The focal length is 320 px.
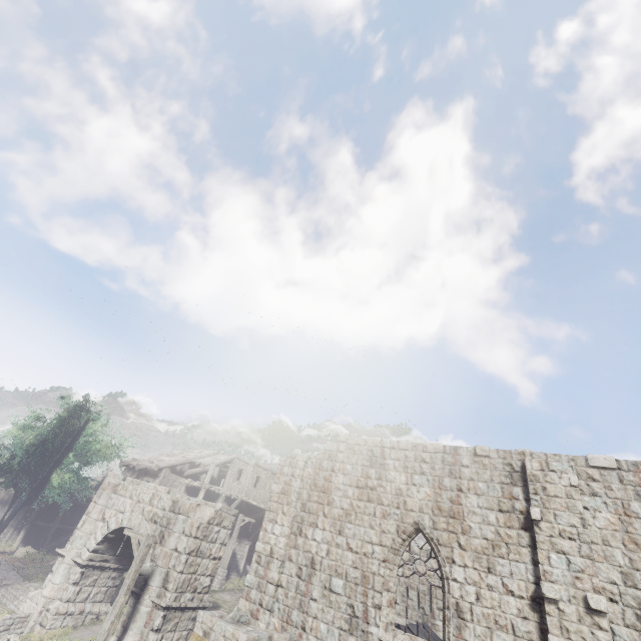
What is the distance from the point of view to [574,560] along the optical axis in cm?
870

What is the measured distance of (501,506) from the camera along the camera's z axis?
10320 millimetres

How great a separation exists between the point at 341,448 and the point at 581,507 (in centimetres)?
821

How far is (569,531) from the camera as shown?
29.8 ft

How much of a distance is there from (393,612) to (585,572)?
5665 millimetres

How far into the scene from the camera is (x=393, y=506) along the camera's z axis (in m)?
11.8

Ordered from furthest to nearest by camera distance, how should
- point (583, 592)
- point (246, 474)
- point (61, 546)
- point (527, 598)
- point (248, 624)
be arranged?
point (61, 546), point (246, 474), point (248, 624), point (527, 598), point (583, 592)

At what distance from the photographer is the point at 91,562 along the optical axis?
15336mm

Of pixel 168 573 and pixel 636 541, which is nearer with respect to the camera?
pixel 636 541

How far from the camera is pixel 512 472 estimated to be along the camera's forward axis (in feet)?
35.3

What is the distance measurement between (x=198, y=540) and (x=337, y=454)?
24.0ft

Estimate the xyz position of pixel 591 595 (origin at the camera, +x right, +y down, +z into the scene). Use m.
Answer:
(6.83, 6.93, 8.08)

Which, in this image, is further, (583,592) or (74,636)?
(74,636)

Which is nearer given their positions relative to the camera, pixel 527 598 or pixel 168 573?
pixel 527 598

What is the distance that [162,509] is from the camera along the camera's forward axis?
1542 centimetres

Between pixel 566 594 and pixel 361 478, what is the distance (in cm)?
664

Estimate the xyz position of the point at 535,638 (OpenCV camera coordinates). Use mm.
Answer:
(5598, 8286, 8352)

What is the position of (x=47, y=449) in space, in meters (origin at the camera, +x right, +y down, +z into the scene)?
(-23.76, 11.21, 27.91)

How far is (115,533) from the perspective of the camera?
15844mm

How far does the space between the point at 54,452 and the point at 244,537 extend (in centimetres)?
1881

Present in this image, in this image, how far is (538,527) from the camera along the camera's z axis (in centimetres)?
944

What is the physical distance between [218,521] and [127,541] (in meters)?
5.53

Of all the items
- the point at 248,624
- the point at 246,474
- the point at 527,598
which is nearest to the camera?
the point at 527,598
